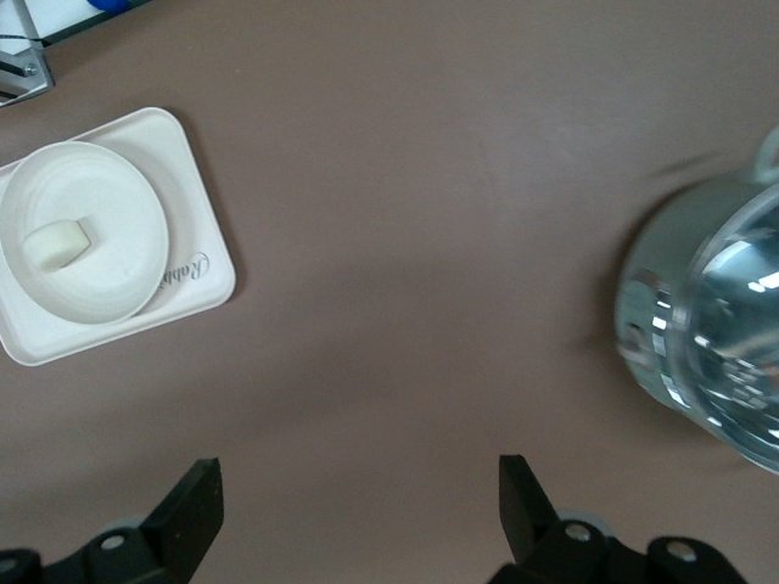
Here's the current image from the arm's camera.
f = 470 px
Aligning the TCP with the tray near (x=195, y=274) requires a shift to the left.
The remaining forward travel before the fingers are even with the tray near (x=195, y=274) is 363 millimeters.
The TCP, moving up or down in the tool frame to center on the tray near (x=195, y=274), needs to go 40 millimeters up.
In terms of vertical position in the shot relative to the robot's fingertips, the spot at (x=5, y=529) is further down.
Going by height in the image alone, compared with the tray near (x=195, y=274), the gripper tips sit lower.
